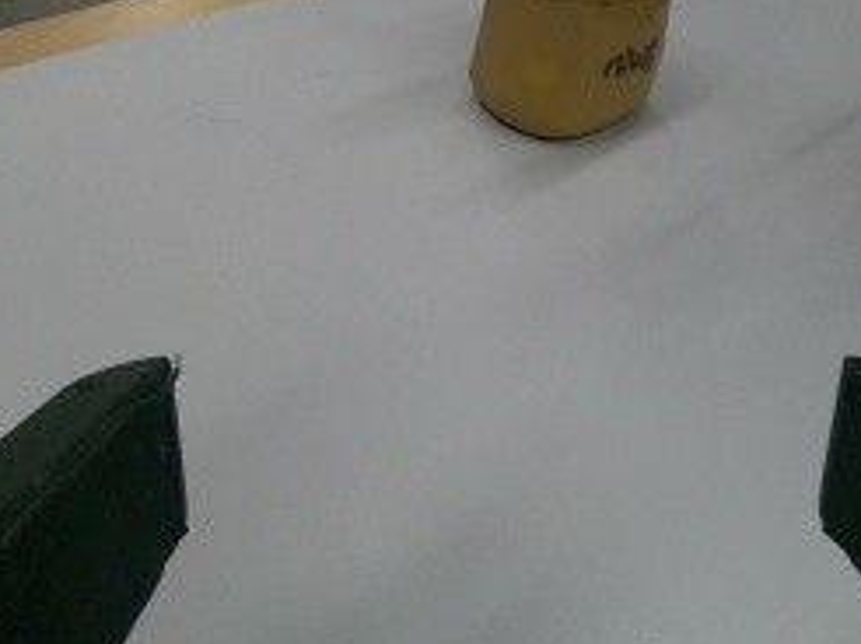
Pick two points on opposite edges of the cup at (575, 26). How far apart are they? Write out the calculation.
Real span ~ 7.8 cm
Opposite edges: (483, 6), (664, 46)
Span in pixels = sqrt((664 - 483)**2 + (46 - 6)**2) = 185 px
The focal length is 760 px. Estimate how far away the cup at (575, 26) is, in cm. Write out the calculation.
Distance = focal length * real span / span in pixels = 760 * 7.8 / 185 = 32.0 cm
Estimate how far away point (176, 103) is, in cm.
34.1
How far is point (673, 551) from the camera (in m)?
0.20
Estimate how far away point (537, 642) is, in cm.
17.7
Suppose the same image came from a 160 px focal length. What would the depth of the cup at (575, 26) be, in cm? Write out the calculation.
Distance = focal length * real span / span in pixels = 160 * 7.8 / 185 = 6.7 cm
